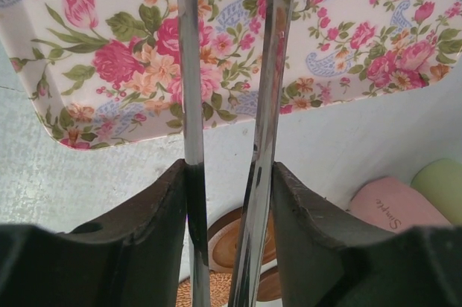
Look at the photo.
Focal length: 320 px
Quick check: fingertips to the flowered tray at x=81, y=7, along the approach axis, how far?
I'd say 6.7 cm.
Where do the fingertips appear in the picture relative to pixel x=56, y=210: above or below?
In the picture, the fingertips are above pixel x=56, y=210.
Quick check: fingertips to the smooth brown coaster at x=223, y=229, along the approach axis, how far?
I'd say 3.9 cm.
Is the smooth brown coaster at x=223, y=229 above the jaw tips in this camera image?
No.
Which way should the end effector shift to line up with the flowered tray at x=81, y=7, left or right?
It's left for the flowered tray at x=81, y=7.
